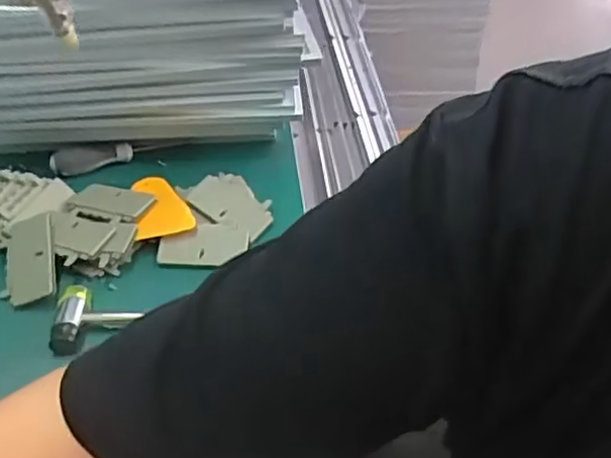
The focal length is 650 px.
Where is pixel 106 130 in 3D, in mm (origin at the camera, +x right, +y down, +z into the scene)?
(-213, -105, 698)

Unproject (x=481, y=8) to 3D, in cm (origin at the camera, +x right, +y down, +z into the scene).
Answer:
(44.4, -55.7, 165.2)

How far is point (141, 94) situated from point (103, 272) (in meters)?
0.19

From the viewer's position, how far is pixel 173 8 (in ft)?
2.02

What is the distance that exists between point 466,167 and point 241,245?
1.393ft

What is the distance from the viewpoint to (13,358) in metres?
0.56

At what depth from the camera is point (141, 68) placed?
0.66 metres

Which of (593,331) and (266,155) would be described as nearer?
(593,331)

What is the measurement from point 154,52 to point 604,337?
54.2 centimetres

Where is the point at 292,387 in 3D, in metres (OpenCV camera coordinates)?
(-0.005, 0.062, 0.253)

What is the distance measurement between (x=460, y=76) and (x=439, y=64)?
0.299 feet

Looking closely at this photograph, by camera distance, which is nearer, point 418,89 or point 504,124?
point 504,124

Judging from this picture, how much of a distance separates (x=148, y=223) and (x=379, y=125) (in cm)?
53.5

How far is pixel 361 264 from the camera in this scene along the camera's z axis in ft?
0.84

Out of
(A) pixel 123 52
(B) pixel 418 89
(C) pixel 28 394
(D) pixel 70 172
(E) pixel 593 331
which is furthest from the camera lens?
(B) pixel 418 89

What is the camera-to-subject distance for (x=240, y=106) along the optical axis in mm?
699

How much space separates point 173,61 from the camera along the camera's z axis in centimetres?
65.9

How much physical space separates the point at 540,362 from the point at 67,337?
1.397ft

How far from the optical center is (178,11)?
24.42 inches

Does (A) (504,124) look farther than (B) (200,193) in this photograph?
No

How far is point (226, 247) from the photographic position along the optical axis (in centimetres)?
64.0

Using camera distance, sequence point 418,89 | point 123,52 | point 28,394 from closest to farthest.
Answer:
point 28,394 < point 123,52 < point 418,89

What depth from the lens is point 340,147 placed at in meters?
1.10
